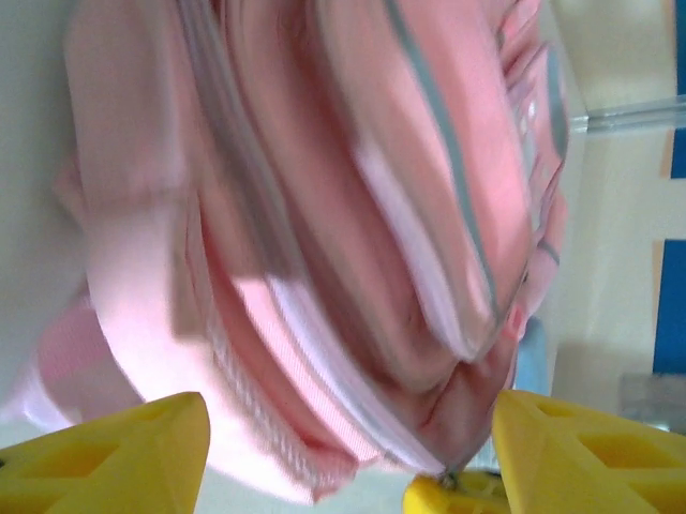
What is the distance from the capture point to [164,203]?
11.2cm

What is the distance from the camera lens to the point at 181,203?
11.2 centimetres

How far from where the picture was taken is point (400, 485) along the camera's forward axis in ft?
1.072

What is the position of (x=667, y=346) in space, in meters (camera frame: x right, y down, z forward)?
(0.510, 0.142, 0.657)

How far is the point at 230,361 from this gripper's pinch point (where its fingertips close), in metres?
0.045

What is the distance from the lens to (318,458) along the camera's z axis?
0.149m

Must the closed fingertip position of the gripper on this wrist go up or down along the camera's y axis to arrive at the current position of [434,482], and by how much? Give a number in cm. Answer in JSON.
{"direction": "down", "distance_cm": 7.0}

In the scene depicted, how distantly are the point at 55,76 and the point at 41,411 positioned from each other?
112 millimetres

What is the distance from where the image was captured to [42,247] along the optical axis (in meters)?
0.141

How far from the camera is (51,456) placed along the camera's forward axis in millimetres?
67

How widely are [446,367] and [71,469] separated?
0.194m

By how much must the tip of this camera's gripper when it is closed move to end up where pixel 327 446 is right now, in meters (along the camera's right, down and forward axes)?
(-0.008, 0.035, 0.061)

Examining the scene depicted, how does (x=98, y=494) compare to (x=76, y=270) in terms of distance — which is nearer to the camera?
(x=98, y=494)

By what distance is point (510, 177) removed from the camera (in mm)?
250

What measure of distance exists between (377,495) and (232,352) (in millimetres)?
239

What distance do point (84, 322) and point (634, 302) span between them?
2.637 ft

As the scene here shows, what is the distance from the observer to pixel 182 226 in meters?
0.112

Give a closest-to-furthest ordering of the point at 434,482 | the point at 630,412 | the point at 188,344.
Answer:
the point at 188,344 < the point at 434,482 < the point at 630,412

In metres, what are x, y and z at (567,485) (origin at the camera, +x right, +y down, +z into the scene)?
(0.035, 0.036, 0.065)

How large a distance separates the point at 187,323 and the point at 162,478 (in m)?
0.048

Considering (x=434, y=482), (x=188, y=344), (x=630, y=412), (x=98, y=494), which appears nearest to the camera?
(x=98, y=494)

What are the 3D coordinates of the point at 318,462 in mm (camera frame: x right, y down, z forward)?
(-9, 73, 148)

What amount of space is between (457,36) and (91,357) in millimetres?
215

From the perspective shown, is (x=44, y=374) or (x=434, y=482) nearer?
(x=44, y=374)

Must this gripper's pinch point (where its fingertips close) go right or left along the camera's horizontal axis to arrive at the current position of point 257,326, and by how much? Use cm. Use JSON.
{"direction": "left", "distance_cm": 2.9}

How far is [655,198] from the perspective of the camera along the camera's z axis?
0.731 metres

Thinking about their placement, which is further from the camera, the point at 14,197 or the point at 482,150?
the point at 482,150
